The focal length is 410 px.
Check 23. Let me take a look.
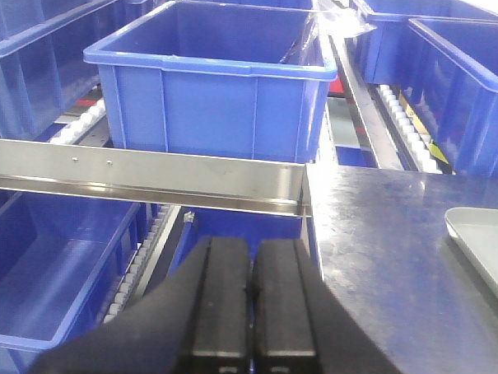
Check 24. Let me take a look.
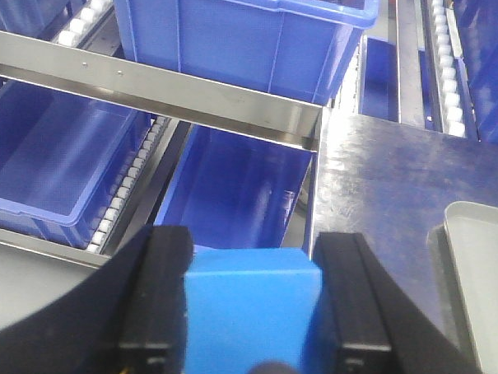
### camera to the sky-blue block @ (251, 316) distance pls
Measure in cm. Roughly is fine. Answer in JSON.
{"answer_cm": 10}

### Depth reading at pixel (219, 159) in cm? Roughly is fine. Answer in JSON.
{"answer_cm": 122}

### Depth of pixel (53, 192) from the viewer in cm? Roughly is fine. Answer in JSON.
{"answer_cm": 106}

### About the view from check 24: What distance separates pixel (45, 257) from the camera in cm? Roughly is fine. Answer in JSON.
{"answer_cm": 110}

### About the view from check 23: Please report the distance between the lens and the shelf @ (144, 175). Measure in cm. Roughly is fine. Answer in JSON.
{"answer_cm": 65}

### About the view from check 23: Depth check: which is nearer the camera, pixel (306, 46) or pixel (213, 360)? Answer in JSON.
{"answer": "pixel (213, 360)"}

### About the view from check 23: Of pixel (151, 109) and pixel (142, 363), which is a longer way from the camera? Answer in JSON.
{"answer": "pixel (151, 109)"}

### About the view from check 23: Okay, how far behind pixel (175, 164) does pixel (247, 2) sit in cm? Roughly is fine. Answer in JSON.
{"answer_cm": 59}

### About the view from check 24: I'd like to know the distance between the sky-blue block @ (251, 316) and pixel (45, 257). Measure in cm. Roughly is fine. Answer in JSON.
{"answer_cm": 115}

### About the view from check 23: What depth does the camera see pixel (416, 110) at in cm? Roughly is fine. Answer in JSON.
{"answer_cm": 87}

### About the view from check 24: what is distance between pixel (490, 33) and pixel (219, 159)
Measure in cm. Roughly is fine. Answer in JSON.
{"answer_cm": 75}

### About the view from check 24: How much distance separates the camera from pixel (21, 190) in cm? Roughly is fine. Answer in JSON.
{"answer_cm": 106}

